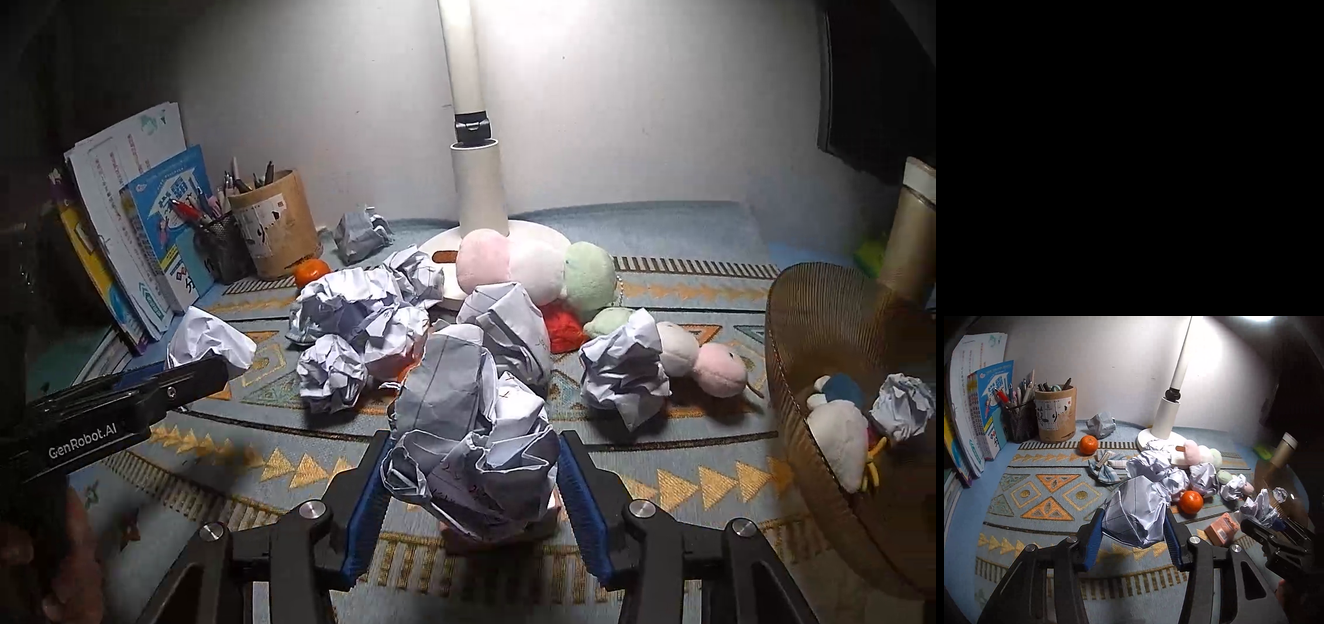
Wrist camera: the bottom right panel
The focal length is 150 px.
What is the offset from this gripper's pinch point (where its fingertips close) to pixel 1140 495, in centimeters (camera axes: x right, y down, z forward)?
(0.6, -1.8, -2.4)

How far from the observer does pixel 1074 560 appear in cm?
6.2

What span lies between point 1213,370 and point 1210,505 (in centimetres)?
38.5

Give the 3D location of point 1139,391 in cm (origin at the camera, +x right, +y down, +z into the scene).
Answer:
(1.8, -21.5, 33.7)

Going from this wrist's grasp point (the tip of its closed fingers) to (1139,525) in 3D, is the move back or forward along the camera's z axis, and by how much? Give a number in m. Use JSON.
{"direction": "back", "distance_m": 0.034}

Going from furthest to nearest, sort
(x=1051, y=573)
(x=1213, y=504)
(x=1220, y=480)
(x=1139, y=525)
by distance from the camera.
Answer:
(x=1220, y=480) > (x=1213, y=504) > (x=1051, y=573) > (x=1139, y=525)

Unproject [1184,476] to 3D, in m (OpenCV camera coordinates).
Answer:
(0.083, 0.005, 0.226)

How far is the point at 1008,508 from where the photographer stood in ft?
0.54

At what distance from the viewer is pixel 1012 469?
21.9 centimetres

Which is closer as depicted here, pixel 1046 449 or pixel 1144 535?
pixel 1144 535

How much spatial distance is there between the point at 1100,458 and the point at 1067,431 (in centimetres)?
11.0

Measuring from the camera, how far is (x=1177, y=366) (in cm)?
23.8

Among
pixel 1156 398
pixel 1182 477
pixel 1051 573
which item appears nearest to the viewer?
pixel 1051 573

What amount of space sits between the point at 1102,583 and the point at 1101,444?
10.84 inches

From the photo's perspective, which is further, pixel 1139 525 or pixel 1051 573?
pixel 1051 573

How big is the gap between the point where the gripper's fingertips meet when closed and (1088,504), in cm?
10.1

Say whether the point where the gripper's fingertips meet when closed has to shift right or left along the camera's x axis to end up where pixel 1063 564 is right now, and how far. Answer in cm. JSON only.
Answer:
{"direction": "left", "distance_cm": 3.3}

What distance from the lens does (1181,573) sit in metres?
0.15

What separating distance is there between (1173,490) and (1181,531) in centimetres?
12.9

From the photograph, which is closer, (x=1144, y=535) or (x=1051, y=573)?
(x=1144, y=535)

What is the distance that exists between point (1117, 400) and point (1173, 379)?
0.15m

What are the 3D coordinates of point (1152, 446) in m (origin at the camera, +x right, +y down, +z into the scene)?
(0.038, -0.049, 0.260)

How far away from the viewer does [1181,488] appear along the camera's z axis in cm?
21.8

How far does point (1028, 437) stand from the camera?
0.29 meters

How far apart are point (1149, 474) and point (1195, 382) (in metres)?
0.33

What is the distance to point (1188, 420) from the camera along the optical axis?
41.8cm

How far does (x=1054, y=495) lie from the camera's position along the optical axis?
20.5cm
